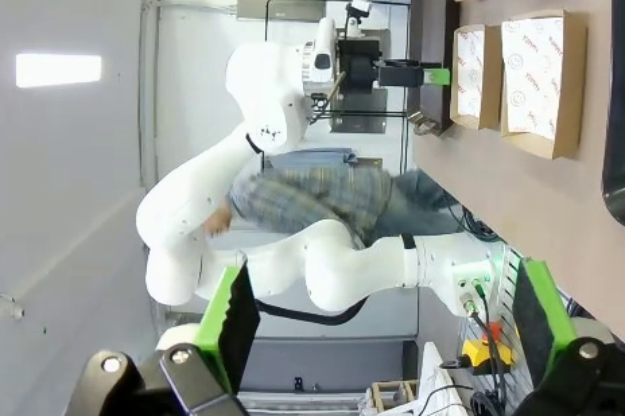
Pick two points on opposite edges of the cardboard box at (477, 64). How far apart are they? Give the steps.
Real size ≈ 14.6 cm
Edges: (474, 128), (479, 25)
Apparent size = √((479 - 474)² + (128 - 25)²) = 103 px
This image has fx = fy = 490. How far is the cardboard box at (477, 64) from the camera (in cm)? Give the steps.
Depth = focal length × real size / apparent size = 490 × 14.6 / 103 = 69.5 cm
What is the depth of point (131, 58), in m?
3.478
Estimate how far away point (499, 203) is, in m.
0.635
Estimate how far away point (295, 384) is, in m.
4.461
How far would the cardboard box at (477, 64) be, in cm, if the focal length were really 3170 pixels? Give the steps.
Depth = focal length × real size / apparent size = 3170 × 14.6 / 103 = 449.3 cm
